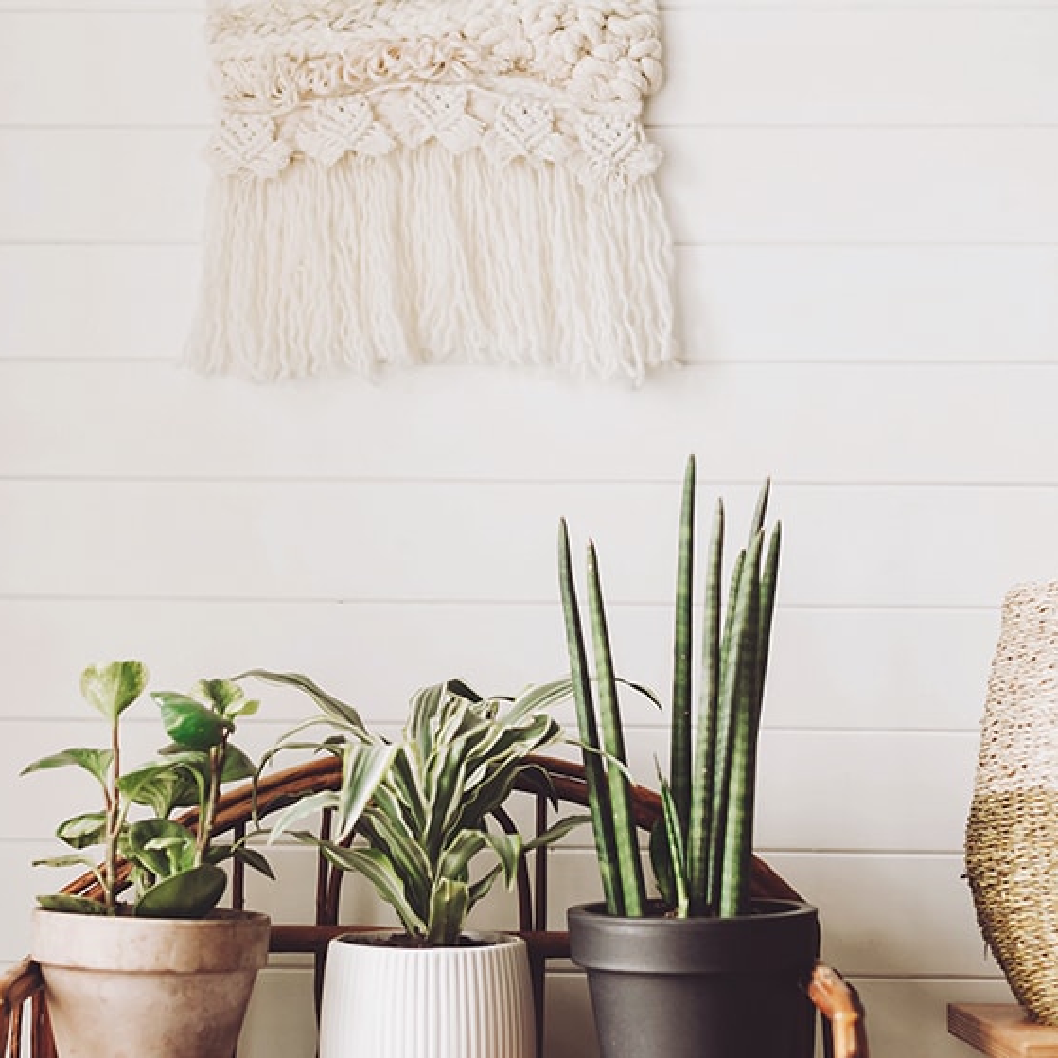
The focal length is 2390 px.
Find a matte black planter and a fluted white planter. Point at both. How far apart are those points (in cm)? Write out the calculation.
Matte black planter: pixel (701, 1021), depth ≈ 149.9 cm
Fluted white planter: pixel (426, 1038), depth ≈ 152.1 cm
Gap across the image ≈ 17.3 cm
Depth gap = 152.1 - 149.9 = 2.2 cm
Straight-line distance = sqrt(gap across the image^2 + depth gap^2) = sqrt(17.3^2 + 2.2^2) = 17.4 cm
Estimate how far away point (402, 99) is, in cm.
185.0
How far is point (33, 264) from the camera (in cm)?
186.4
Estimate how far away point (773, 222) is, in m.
1.850
